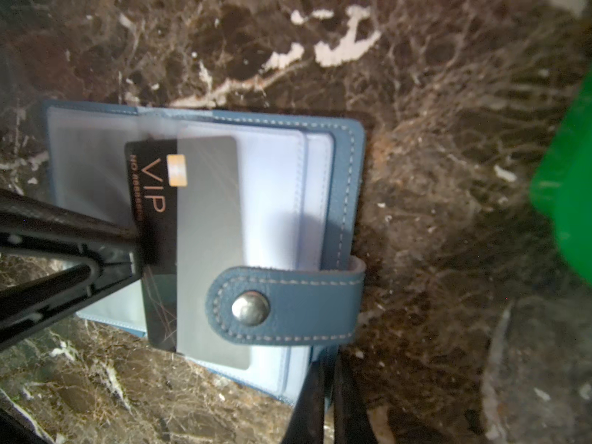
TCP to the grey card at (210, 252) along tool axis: 0.021 meters
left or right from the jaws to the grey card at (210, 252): Left
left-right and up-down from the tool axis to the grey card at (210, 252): Left by 0.044 meters; up by 0.037 meters
